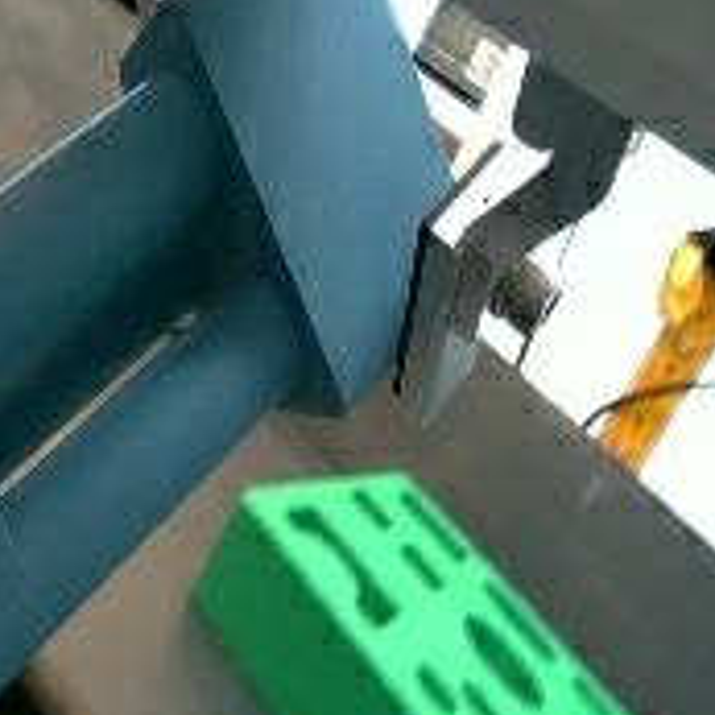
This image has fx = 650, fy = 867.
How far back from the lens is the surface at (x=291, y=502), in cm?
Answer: ~32 cm
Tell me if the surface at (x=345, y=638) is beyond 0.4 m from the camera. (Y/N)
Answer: N
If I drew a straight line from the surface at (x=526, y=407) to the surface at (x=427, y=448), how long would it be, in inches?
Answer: ~3 in
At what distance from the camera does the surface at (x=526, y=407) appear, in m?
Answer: ~0.54 m
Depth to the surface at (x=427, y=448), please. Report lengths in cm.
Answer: ~55 cm
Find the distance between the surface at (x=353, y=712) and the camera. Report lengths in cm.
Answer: ~27 cm
